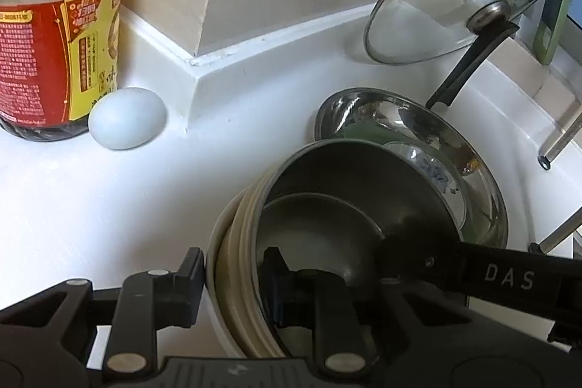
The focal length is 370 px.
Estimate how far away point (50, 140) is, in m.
0.259
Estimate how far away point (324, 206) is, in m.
0.191
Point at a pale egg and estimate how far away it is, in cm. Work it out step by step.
Pixel: (127, 117)
Opposite edges: (113, 91), (141, 146)
Apparent span = √((141 - 113)² + (146 - 91)²) = 62 px
Physical span ≈ 4.5 cm
Depth = focal length × physical span / apparent span = 370 × 4.5 / 62 = 26.9 cm
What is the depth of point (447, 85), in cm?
41.7
